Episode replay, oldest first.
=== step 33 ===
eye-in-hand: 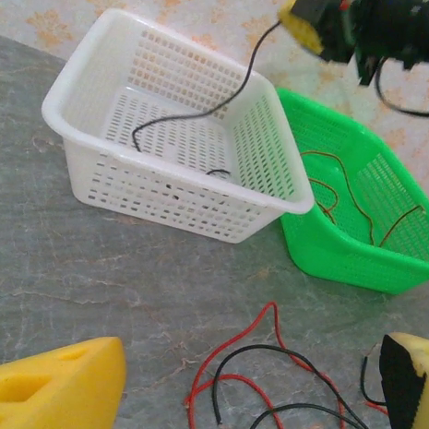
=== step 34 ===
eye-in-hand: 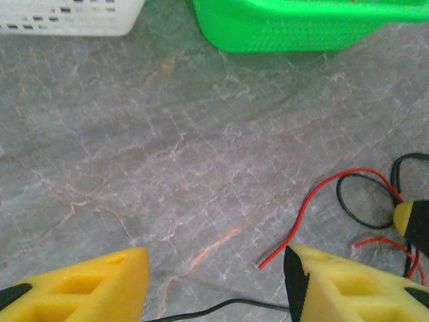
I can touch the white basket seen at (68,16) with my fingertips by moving 11.2cm left, 8.5cm up and 15.6cm forward.
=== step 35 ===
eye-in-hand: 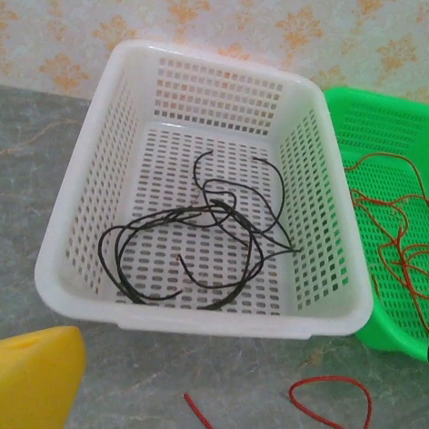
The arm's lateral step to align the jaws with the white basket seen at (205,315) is 3.2cm left.
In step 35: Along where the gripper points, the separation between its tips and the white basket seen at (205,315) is 12.9cm.
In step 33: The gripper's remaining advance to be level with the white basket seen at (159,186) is 24.2cm.
